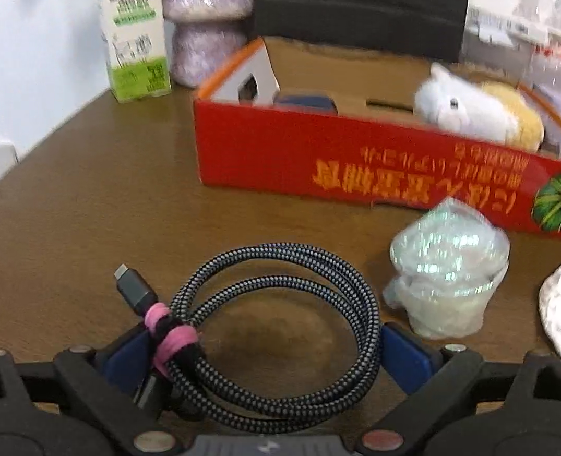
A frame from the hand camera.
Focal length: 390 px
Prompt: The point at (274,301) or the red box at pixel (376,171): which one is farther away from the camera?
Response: The red box at pixel (376,171).

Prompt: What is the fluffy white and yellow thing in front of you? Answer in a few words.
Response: a soft plush toy

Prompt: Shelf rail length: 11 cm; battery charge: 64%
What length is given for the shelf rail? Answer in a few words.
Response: 11 cm

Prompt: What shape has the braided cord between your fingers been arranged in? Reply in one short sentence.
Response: It is wound into a round coil.

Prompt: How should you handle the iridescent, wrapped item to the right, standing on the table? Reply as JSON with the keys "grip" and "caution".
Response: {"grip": "light, around the lower part", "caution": "avoid crushing or tearing the thin wrapping"}

